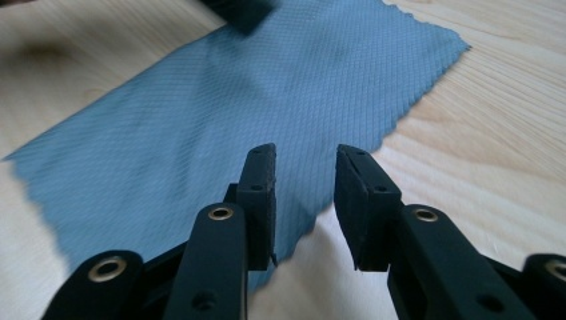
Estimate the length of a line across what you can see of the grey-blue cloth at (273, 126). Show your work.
Actual size: about 24.4 cm
Edge pixels: (67, 256), (435, 26)
Size in the image = sqrt((435 - 67)^2 + (256 - 26)^2) = 434 px
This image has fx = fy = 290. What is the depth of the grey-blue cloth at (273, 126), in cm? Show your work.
Distance from the camera = focal length * actual size / size in the image = 290 * 24.4 / 434 = 16.3 cm
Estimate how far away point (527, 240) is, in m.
0.119
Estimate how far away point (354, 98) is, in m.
0.161
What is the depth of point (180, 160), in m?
0.138
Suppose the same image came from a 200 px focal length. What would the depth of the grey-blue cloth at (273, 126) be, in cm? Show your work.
Distance from the camera = focal length * actual size / size in the image = 200 * 24.4 / 434 = 11.2 cm
